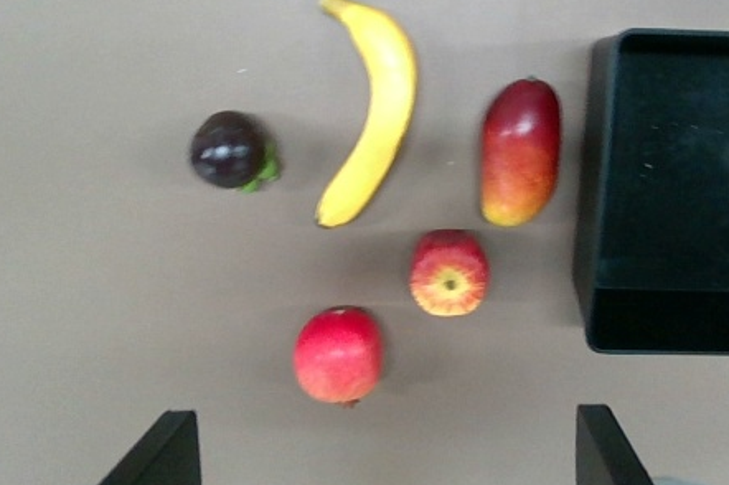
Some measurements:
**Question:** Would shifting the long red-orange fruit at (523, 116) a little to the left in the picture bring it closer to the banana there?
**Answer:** Yes

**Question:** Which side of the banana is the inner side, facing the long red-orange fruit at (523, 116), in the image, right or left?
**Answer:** Right

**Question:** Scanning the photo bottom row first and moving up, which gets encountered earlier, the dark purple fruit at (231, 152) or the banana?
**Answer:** The dark purple fruit

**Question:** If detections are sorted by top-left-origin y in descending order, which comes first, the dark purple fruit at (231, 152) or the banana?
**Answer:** The dark purple fruit

